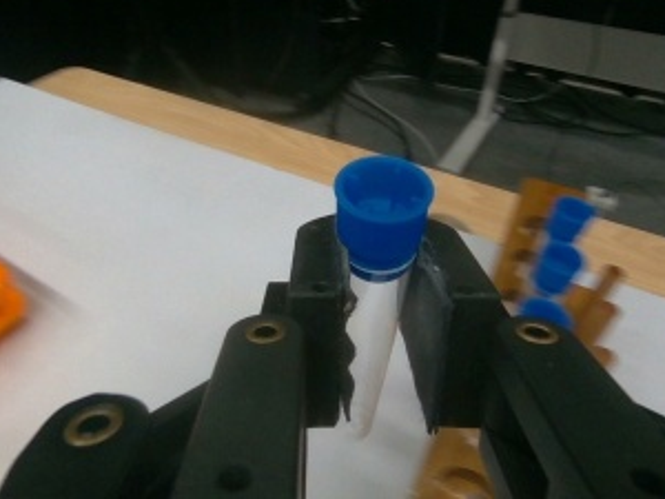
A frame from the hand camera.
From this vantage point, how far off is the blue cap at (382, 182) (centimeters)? In this image, the depth of the blue cap at (382, 182) is roughly 7.6 cm.
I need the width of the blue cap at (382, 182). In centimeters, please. The true width of the blue cap at (382, 182) is 1.3 cm.
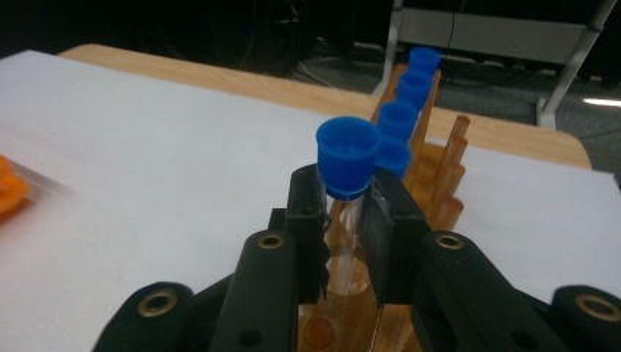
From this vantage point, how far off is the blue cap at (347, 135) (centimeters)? In this image, the depth of the blue cap at (347, 135) is roughly 7.7 cm.
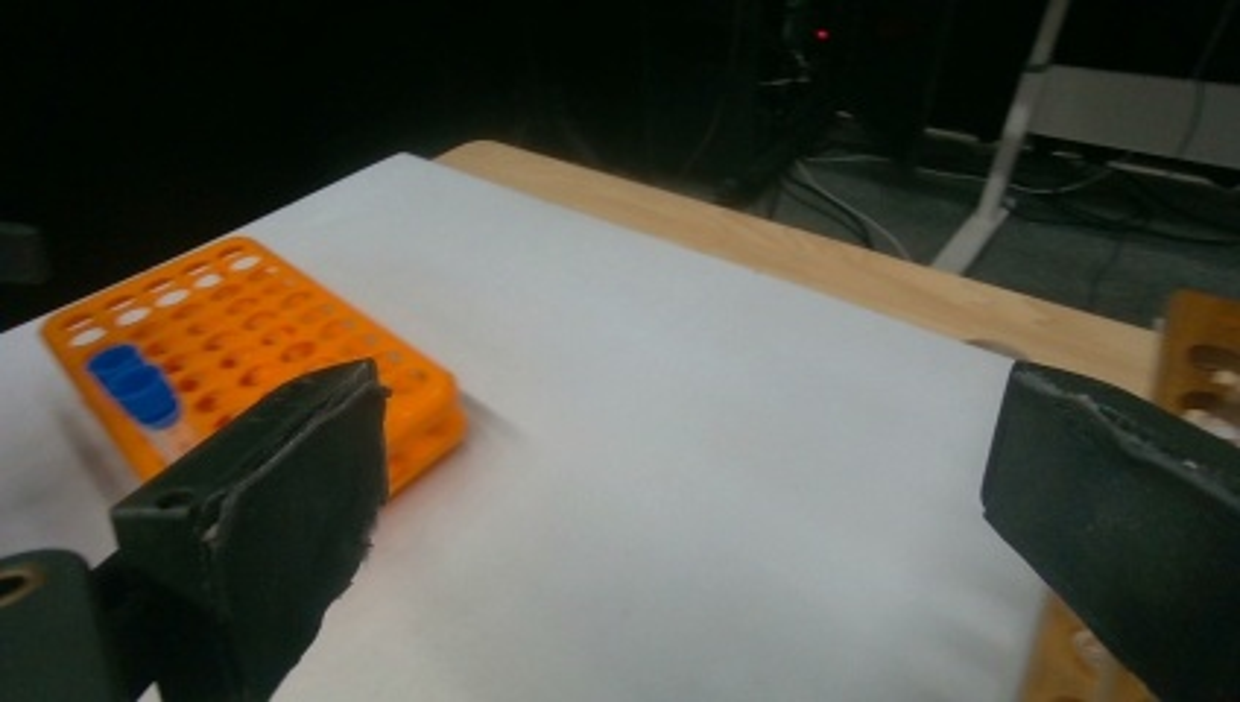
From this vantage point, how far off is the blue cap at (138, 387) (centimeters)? In this image, the depth of the blue cap at (138, 387) is roughly 20.8 cm.
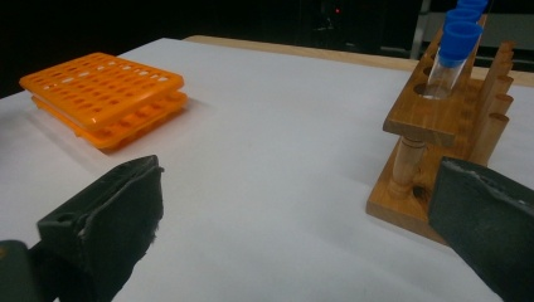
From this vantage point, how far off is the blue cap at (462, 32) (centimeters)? In this image, the depth of the blue cap at (462, 32) is roughly 14.4 cm.
